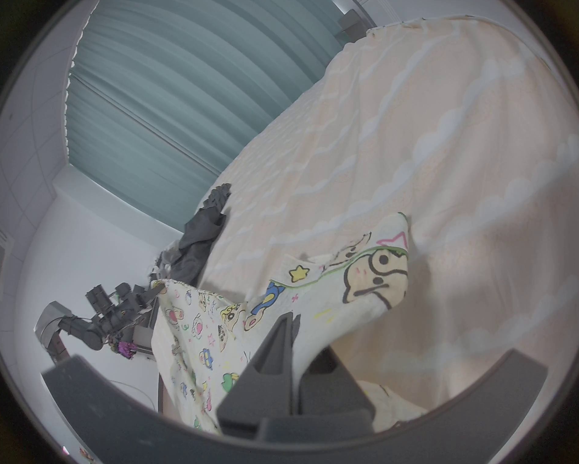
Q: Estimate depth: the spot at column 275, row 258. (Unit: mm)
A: 216 millimetres
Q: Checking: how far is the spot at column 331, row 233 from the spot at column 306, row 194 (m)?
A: 0.09 metres
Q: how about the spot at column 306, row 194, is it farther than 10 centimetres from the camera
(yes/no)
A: yes
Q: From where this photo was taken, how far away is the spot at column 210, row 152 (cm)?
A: 134 centimetres
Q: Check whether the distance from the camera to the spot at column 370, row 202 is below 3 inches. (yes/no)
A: no
